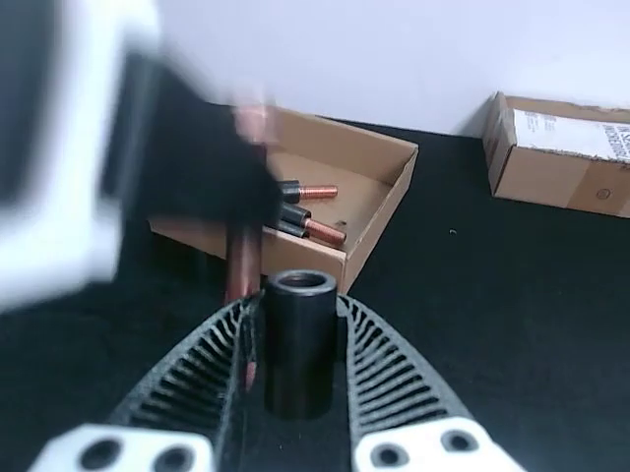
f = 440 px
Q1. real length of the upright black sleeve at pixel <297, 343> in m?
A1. 0.044 m end to end.

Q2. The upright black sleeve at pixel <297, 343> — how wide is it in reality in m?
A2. Best guess: 0.021 m.

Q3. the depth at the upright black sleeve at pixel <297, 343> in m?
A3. It's about 0.123 m away.

